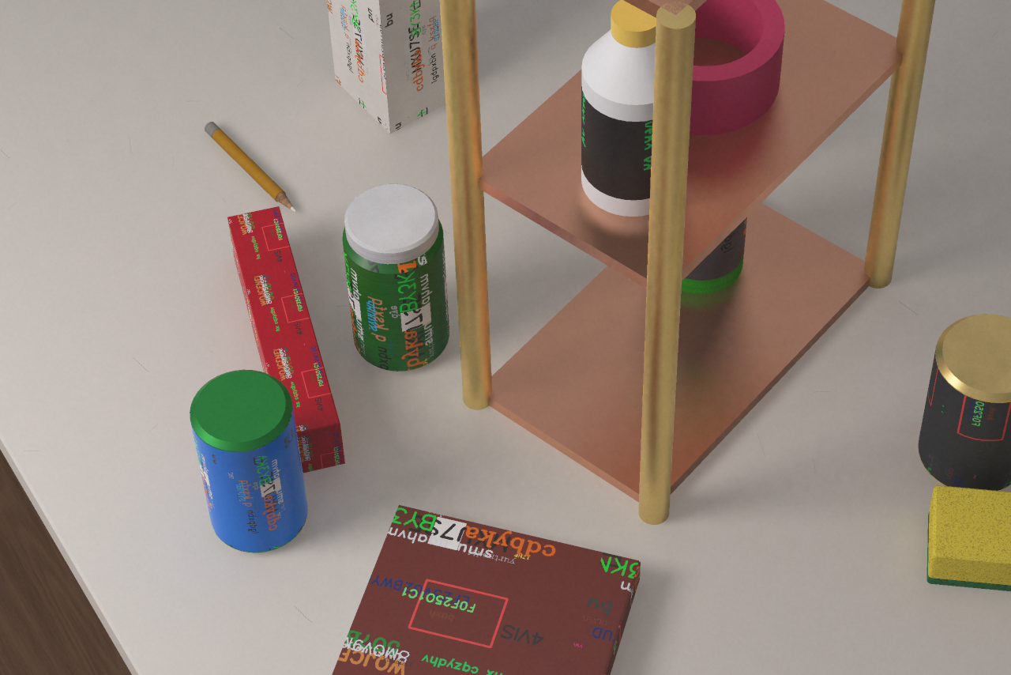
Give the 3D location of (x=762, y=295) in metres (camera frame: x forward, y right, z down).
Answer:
(1.729, 0.186, -0.031)

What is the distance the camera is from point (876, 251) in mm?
1714

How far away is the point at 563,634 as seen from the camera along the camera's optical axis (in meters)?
1.537

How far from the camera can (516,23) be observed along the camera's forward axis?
6.326 feet

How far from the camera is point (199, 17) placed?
1.941 m

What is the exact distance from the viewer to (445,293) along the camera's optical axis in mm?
1672

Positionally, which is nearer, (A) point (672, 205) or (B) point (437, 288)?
(A) point (672, 205)

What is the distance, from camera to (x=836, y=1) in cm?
193.6

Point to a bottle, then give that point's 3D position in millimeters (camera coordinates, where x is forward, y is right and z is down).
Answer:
(619, 113), at (1412, 67, -132)

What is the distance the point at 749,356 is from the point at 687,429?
7.9cm

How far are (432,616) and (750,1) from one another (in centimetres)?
44.5

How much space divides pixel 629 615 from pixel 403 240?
29.1 cm

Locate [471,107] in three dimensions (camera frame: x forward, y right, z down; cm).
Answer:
(145.1, -2.0, -13.9)

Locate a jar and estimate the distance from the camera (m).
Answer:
(396, 277), 1.618 m

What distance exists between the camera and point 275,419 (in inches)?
60.06

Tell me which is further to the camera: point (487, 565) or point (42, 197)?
point (42, 197)

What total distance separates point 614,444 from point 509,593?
0.148 meters

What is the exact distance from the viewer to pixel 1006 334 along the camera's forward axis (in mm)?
1572

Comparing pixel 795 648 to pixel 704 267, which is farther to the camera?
pixel 704 267
